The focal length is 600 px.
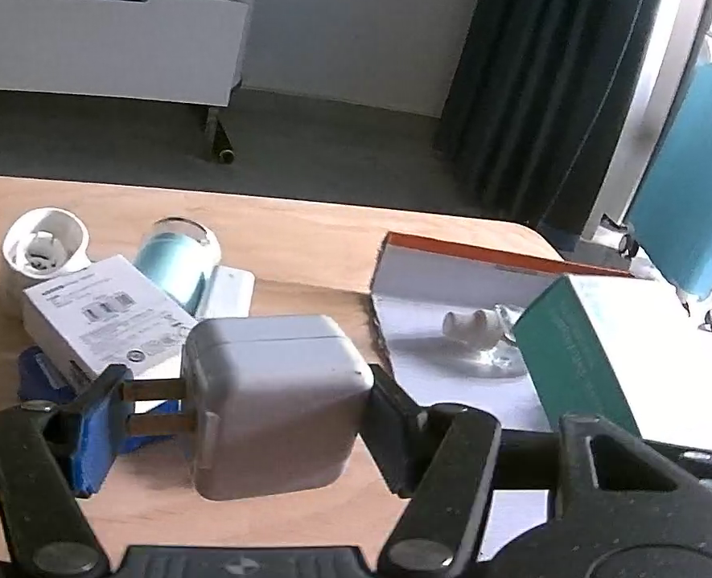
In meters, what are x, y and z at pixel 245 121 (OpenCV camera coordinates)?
(-0.295, -0.458, 1.579)

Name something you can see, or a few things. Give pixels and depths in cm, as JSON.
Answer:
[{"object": "smooth grey charger", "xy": [277, 399], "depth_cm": 12.0}]

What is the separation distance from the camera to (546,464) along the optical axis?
0.317ft

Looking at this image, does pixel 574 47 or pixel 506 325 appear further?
pixel 574 47

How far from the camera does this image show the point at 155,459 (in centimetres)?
25.9

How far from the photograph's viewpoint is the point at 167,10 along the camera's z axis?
100.4 centimetres

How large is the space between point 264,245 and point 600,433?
0.357 metres

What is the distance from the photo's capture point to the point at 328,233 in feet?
1.542

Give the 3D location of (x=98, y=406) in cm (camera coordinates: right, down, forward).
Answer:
(-5.0, 2.4, 10.9)

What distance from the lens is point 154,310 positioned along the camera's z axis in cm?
25.6

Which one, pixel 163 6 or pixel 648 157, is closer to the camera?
pixel 163 6

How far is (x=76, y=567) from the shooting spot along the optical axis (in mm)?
56

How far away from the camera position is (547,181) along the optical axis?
1.342 m

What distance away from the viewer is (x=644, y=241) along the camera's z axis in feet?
5.010

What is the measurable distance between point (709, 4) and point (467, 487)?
71.95 inches

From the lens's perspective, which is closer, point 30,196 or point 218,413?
point 218,413

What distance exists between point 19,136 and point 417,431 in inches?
55.18

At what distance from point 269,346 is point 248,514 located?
0.508 ft
